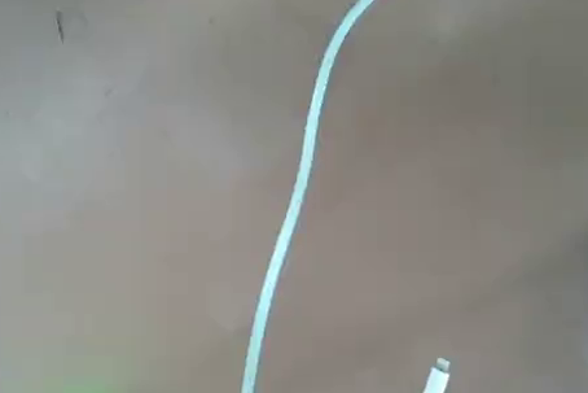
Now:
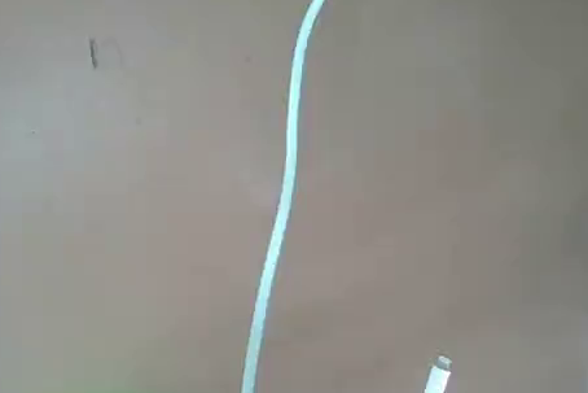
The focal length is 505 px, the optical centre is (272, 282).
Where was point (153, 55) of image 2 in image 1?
[120, 22]
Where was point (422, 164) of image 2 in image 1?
[397, 118]
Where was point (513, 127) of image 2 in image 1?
[488, 74]
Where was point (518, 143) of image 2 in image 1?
[494, 90]
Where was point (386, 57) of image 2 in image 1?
[353, 8]
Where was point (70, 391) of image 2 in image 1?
[58, 375]
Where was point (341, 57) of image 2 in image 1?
[307, 12]
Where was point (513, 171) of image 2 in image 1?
[491, 121]
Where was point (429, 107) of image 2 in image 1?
[400, 57]
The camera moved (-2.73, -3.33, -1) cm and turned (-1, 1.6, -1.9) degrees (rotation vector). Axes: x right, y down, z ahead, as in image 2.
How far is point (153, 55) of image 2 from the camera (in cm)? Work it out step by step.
Same point in image 1: (120, 22)
Lens distortion: small
Without the rotation = (120, 22) rotated by (1, -1.6, 1.9) degrees = (112, 3)
Disparity in y = 3 − 55 = -52 px
Pixels from centre = 3 − 282 = -279 px
Depth = (focal length × move down − pixels from centre × move ahead) / disparity = (505 × (-3.33) − (-279) × (-1)) / (-52) = (-1681.65 − 279) / (-52) = -1960.65 / (-52) = 37.7 cm
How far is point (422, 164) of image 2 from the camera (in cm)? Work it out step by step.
Same point in image 1: (397, 118)
Lens distortion: small
Without the rotation = (397, 118) rotated by (1, -1.6, 1.9) degrees = (388, 113)
Disparity in y = 113 − 164 = -51 px
Pixels from centre = 113 − 282 = -169 px
Depth = (focal length × move down − pixels from centre × move ahead) / disparity = (505 × (-3.33) − (-169) × (-1)) / (-51) = (-1681.65 − 169) / (-51) = -1850.65 / (-51) = 36.3 cm
